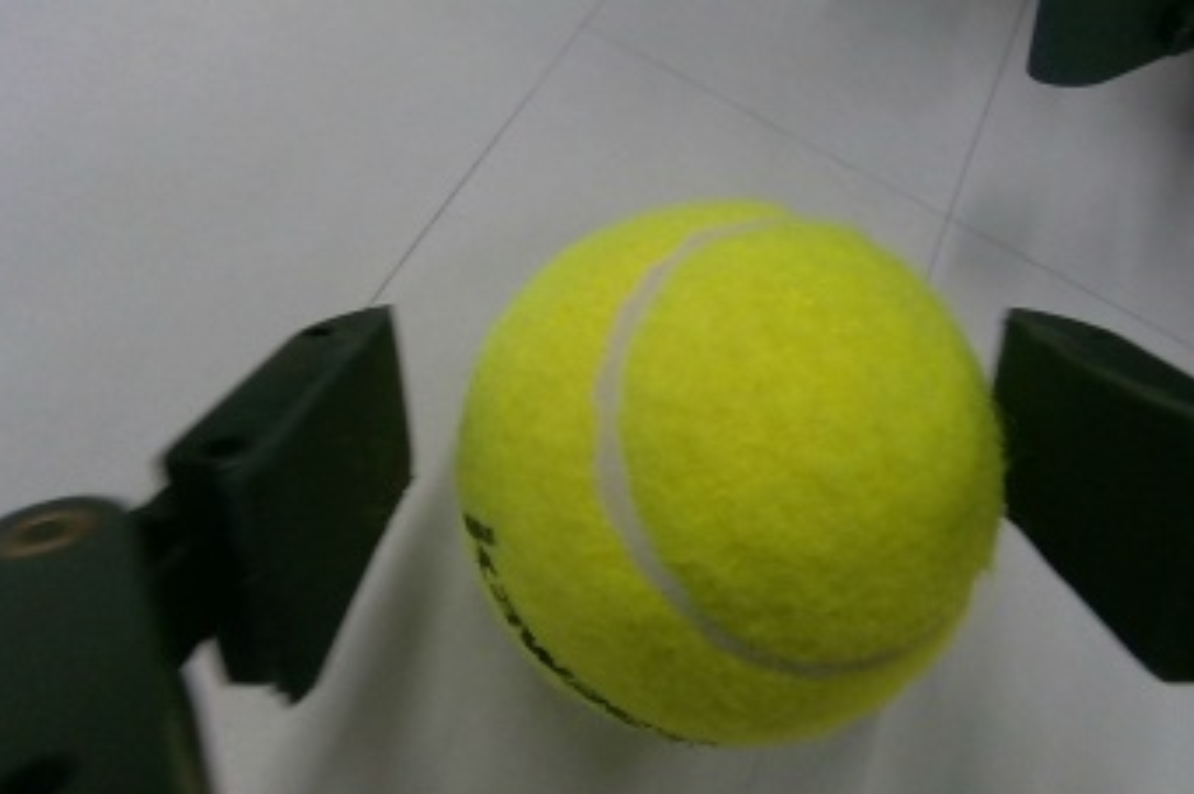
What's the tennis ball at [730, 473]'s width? About 5.3 cm across.
